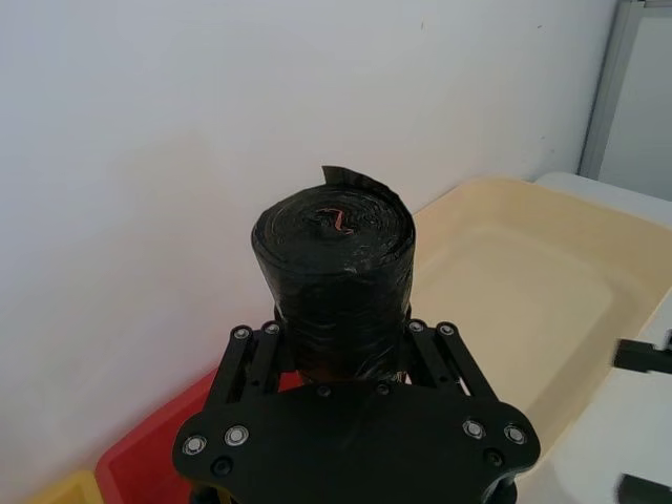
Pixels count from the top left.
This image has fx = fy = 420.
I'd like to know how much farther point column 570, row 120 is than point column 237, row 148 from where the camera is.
approx. 365 millimetres
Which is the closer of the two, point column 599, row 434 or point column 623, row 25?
point column 599, row 434
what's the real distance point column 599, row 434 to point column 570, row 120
approx. 539 millimetres
